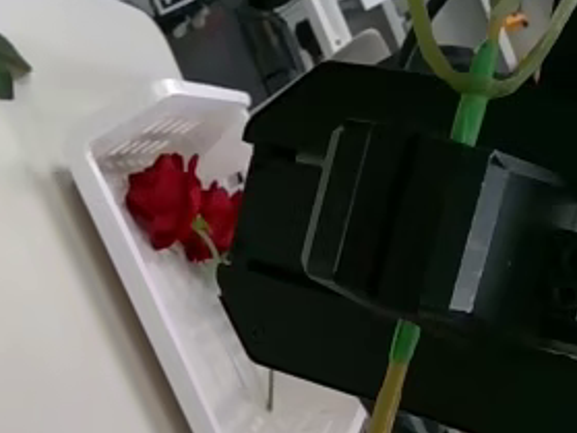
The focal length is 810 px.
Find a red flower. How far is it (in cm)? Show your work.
Pixel: (166, 201)
Endpoints: (163, 154), (163, 247)
Span in the image = 247 - 154 = 93 px
Actual span: about 8.8 cm
Depth = focal length * actual span / span in the image = 810 * 8.8 / 93 = 76.6 cm
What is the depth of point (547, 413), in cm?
15.4
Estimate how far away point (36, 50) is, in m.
0.742
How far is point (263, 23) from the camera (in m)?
4.528
